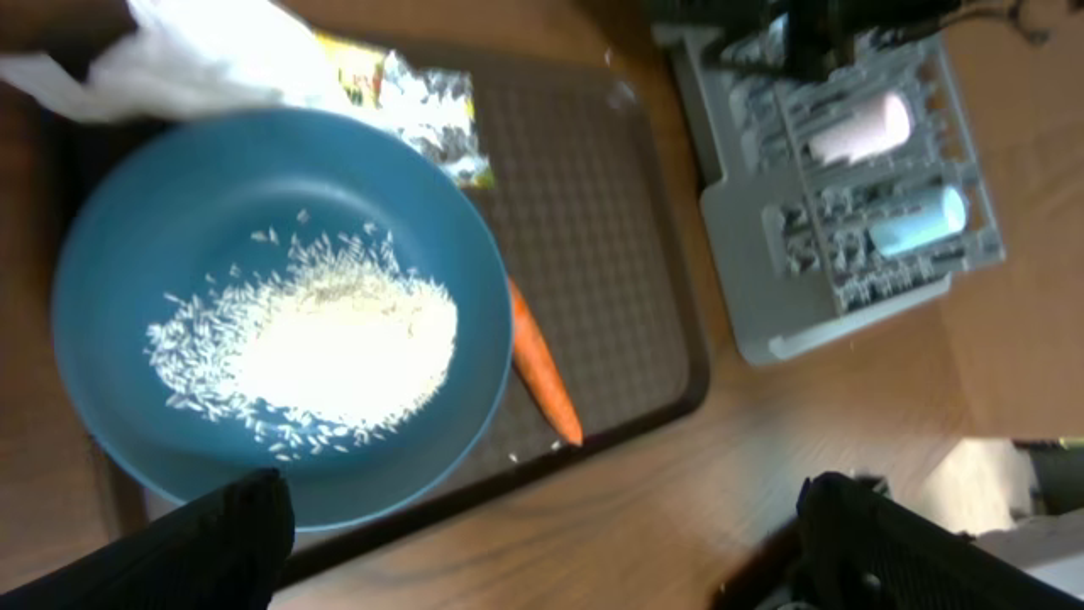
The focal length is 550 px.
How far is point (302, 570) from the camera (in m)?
0.274
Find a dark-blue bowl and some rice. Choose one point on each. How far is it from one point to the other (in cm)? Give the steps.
Dark-blue bowl: pixel (224, 178), depth ~ 27.2 cm
Rice: pixel (307, 354), depth ~ 29.2 cm
Offset in the image plane ~ 9.5 cm
Depth offset = 29.2 - 27.2 = 2.0 cm
Straight-line distance = sqrt(offset in the image plane**2 + depth offset**2) = sqrt(9.5**2 + 2.0**2) = 9.7 cm
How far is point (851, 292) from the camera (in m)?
0.580
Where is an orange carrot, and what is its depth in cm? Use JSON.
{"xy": [536, 365], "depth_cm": 35.6}
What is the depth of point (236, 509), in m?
0.083
